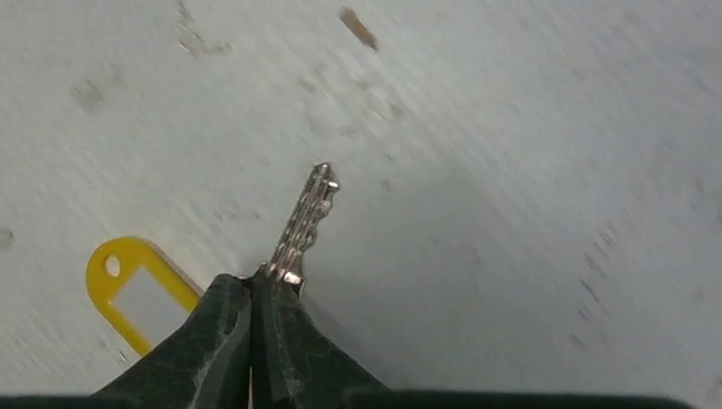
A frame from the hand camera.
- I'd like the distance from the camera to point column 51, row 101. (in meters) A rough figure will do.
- I'd say 0.16 meters.
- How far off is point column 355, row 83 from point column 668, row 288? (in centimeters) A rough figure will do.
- Estimated: 8 centimeters.
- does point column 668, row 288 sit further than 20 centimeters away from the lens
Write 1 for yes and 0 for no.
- 0
